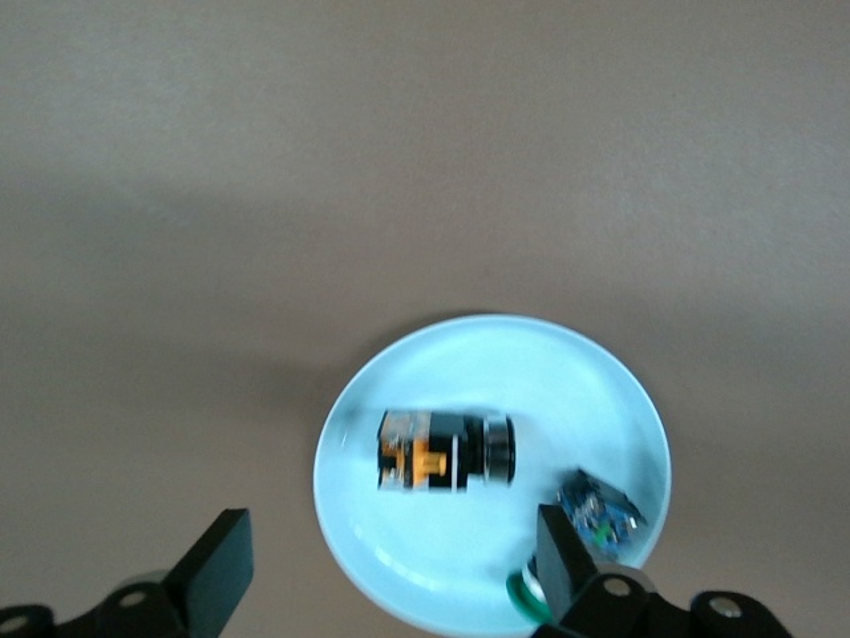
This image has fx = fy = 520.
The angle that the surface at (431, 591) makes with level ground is 31 degrees.
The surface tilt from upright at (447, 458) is 80 degrees.
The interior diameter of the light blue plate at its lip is 7 inches.
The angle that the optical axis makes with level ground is 78 degrees.
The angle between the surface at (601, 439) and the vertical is 87 degrees.
